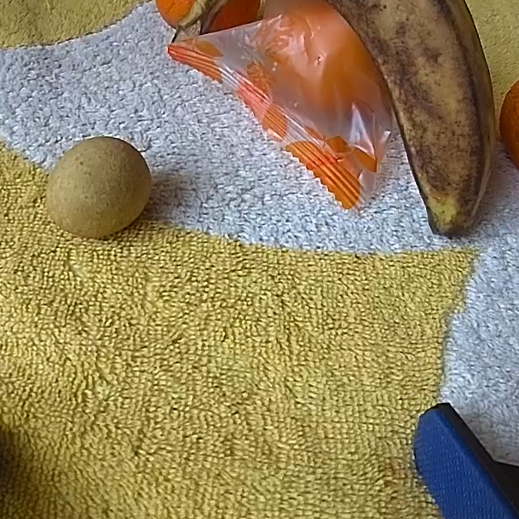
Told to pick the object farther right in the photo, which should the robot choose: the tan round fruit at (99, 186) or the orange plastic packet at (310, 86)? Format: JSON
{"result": "the orange plastic packet"}

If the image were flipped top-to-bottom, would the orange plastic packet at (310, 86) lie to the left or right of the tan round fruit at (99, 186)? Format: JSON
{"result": "right"}

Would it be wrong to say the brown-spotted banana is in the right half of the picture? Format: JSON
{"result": "no"}

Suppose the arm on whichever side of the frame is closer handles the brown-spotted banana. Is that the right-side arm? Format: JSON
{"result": "yes"}

